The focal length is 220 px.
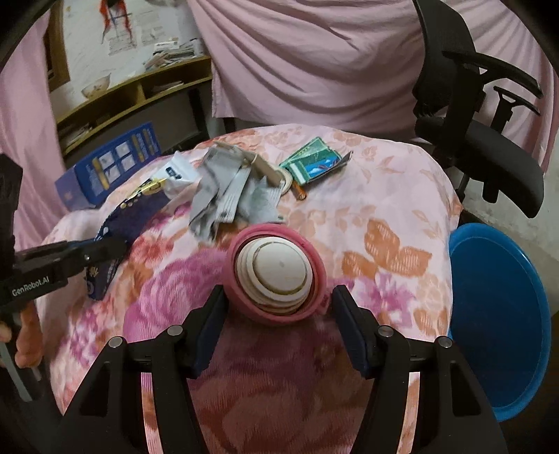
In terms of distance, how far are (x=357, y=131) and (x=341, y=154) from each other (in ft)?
2.585

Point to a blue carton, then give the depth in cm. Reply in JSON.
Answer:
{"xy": [108, 168], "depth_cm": 24.4}

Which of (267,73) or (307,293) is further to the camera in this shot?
(267,73)

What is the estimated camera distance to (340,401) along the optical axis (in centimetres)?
7.9

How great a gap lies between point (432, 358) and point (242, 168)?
169 millimetres

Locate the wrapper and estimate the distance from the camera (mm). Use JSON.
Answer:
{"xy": [133, 213], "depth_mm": 154}

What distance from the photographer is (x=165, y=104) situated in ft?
3.503

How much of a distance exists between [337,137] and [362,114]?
739 millimetres

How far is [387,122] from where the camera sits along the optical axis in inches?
29.69

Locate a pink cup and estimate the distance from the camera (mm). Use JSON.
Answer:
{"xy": [241, 244], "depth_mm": 112}

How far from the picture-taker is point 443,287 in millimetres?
113

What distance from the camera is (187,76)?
0.897m

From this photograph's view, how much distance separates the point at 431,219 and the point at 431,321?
91 millimetres

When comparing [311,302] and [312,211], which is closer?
[311,302]

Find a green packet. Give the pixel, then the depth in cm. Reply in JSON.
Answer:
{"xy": [314, 164], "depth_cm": 22.0}

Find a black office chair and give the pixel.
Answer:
(496, 149)

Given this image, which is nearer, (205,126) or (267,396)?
(267,396)

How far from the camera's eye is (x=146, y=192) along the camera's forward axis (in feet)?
0.499

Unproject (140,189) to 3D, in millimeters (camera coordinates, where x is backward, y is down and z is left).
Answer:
(-151, -36, 114)

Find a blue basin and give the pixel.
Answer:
[496,314]

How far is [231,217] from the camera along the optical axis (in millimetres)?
137

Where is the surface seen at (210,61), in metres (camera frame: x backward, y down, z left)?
(-0.857, -0.936, 0.366)

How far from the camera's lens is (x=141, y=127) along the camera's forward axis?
0.293 meters
